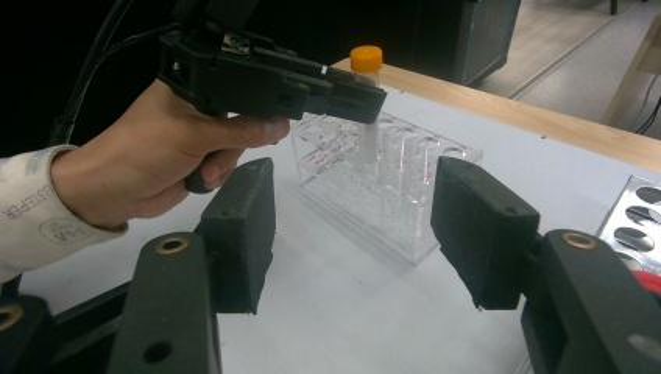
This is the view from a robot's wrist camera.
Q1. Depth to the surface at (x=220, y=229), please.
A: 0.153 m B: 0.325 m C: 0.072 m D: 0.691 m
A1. C

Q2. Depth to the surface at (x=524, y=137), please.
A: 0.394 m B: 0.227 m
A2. A

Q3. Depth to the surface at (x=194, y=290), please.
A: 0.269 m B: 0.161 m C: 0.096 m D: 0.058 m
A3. D

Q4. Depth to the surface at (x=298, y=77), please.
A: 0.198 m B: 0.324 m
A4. A

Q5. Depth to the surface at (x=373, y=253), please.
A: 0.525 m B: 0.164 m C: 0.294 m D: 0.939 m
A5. C

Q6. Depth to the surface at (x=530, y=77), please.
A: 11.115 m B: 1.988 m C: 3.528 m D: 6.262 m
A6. B

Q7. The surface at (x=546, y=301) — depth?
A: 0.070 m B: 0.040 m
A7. A

